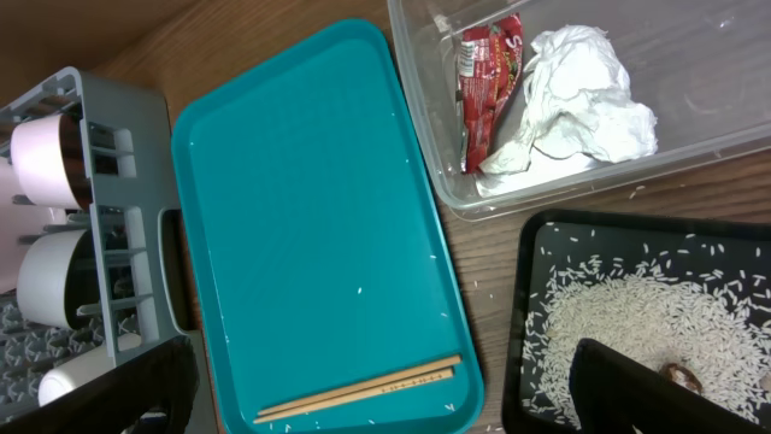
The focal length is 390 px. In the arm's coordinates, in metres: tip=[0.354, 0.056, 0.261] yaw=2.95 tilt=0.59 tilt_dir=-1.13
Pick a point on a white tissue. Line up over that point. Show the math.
White tissue: at (584, 118)
Spot straight below the gripper: (496, 266)
Gap right in the picture ≈ 0.068 m
Gap up in the picture ≈ 0.116 m
Picture right, in the arm's axes = (cos(yaw), sin(yaw)) = (cos(2.95), sin(2.95)) = (-0.982, 0.190)
Picture up, in the arm's axes = (-sin(yaw), cos(yaw)) = (-0.190, -0.982)
Move = gap right × picture right + gap up × picture up = 0.068 × (-0.982, 0.190) + 0.116 × (-0.190, -0.982) = (-0.089, -0.101) m
New position = tip + move = (0.354, 0.056) + (-0.089, -0.101) = (0.265, -0.045) m
Distance to move = √((-0.089)² + (-0.101)²) = 0.135 m
Lined up before the move (within 0.02 m)? 0.135 ≥ 0.02, so no
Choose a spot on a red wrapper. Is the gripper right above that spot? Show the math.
Red wrapper: at (490, 44)
Spot straight below the gripper: (496, 266)
Gap right in the picture ≈ -0.001 m
Gap up in the picture ≈ 0.190 m
Picture right, in the arm's axes = (cos(yaw), sin(yaw)) = (cos(2.95), sin(2.95)) = (-0.982, 0.190)
Picture up, in the arm's axes = (-sin(yaw), cos(yaw)) = (-0.190, -0.982)
Move = gap right × picture right + gap up × picture up = -0.001 × (-0.982, 0.190) + 0.190 × (-0.190, -0.982) = (-0.035, -0.187) m
New position = tip + move = (0.354, 0.056) + (-0.035, -0.187) = (0.319, -0.131) m
Distance to move = √((-0.035)² + (-0.187)²) = 0.190 m
Lined up (within 0.02 m)? 0.190 ≥ 0.02, so no
